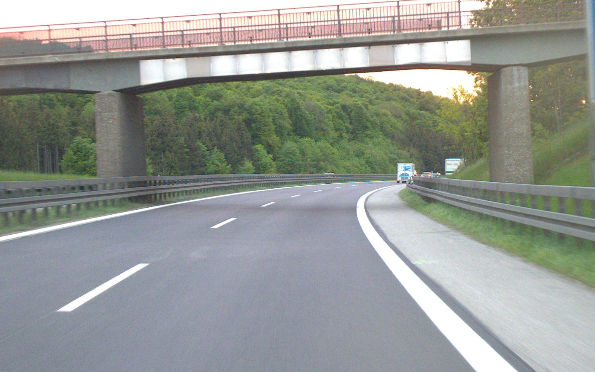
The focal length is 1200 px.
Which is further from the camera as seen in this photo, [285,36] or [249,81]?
[249,81]

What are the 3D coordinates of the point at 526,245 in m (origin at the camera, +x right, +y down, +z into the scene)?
(4.16, 1.07, 21.88)

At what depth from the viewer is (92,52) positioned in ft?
153

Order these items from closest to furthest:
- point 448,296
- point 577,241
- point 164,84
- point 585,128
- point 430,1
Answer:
point 448,296 < point 577,241 < point 430,1 < point 164,84 < point 585,128

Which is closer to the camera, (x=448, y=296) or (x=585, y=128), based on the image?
(x=448, y=296)

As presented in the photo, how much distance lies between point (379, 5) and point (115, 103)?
10750 millimetres

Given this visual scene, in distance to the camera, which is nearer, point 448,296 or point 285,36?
point 448,296

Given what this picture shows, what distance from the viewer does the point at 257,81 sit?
50.5m

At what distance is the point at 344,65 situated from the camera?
45.4m

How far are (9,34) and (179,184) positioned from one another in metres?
12.6

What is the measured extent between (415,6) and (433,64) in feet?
7.36

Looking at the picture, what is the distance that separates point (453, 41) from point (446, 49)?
15.8 inches

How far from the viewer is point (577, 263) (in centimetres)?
1769

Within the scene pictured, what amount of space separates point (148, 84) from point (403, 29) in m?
10.0

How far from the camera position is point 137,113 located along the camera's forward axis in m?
47.9

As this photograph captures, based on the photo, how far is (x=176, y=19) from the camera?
151 ft

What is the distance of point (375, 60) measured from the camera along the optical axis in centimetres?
4527

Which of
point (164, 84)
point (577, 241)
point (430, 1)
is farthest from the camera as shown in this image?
point (164, 84)

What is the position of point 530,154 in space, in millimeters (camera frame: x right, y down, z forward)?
(8516, -1138, 44141)

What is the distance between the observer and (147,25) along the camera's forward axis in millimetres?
46207

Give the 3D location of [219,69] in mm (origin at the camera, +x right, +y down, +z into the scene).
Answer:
(-2990, -4426, 46047)

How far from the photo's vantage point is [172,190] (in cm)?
5124

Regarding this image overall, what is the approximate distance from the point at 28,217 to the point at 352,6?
1701 cm
